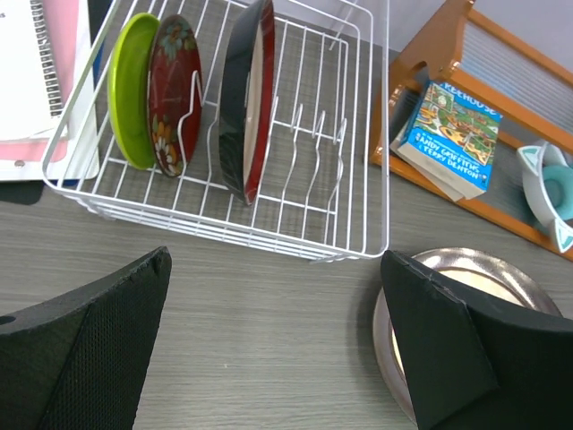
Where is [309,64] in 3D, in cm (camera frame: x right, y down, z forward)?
(3.4, -23.7, 54.2)

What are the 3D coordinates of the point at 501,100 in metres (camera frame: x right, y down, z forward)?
(0.254, -0.137, 0.412)

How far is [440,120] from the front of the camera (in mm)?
499

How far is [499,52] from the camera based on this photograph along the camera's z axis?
1.497 ft

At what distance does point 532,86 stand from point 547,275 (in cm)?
29.6

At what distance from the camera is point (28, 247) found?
34.3cm

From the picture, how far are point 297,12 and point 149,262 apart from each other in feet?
1.817

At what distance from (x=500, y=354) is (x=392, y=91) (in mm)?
490

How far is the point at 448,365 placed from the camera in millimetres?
93

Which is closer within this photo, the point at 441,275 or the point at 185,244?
the point at 441,275

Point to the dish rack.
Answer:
(235,236)

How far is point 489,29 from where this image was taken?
0.456 meters

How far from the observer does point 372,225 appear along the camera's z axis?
1.575 ft

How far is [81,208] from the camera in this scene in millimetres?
370

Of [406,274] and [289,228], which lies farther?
[289,228]

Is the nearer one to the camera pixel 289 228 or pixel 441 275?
pixel 441 275

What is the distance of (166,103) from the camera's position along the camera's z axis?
1.105ft

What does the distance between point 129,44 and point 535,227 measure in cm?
63.4
